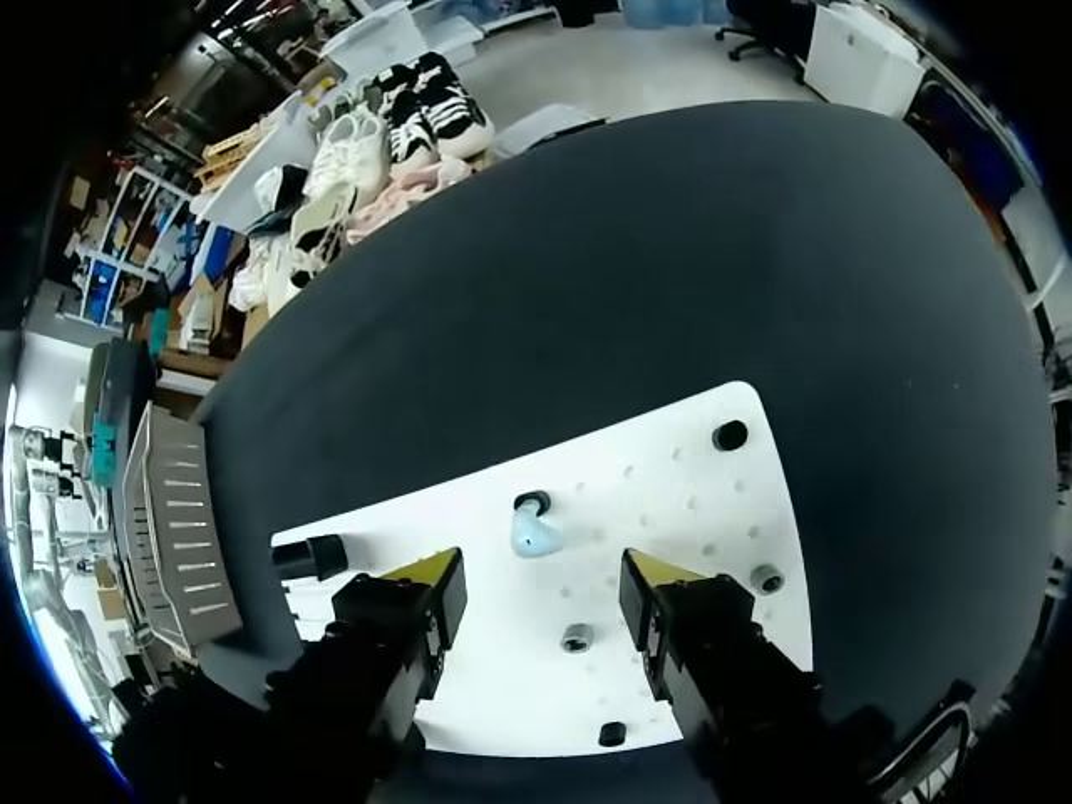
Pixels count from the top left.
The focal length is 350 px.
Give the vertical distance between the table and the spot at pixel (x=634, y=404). 0.0 cm.
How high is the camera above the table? 14.5 cm.
